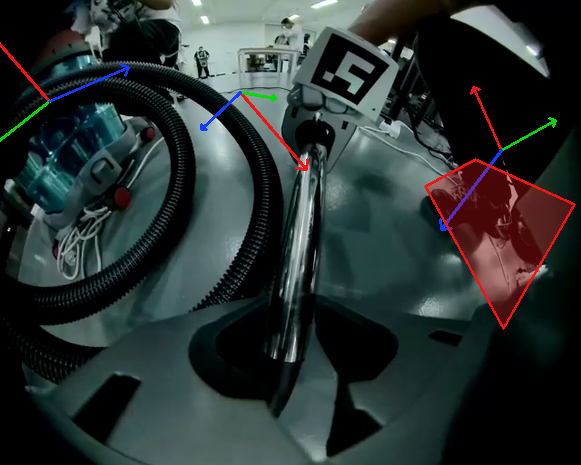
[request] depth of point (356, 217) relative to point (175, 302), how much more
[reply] ~8.8 cm
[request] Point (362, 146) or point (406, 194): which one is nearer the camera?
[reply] point (406, 194)
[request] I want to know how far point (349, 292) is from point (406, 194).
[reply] ~28.0 cm
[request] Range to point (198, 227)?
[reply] ~17.0 cm
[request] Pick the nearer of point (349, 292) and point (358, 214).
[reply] point (349, 292)
